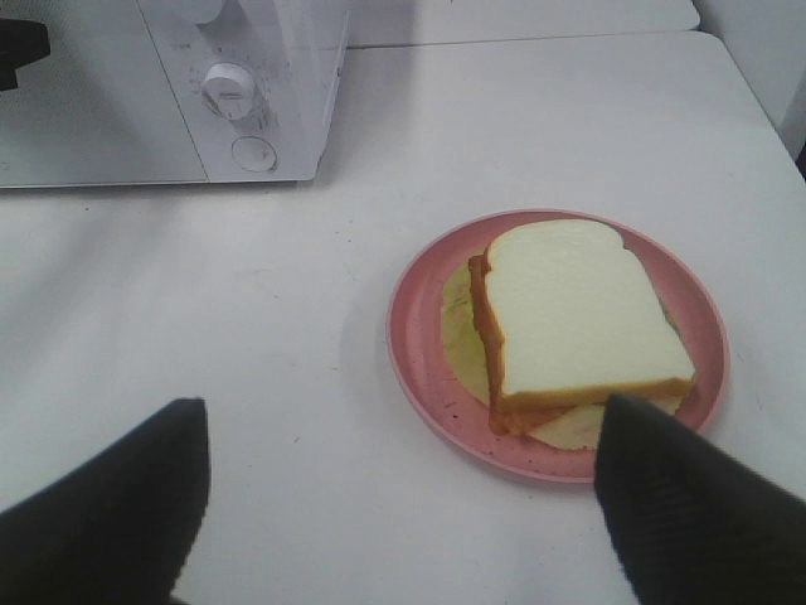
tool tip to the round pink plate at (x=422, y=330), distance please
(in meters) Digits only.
0.310
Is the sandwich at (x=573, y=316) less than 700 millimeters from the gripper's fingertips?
Yes.
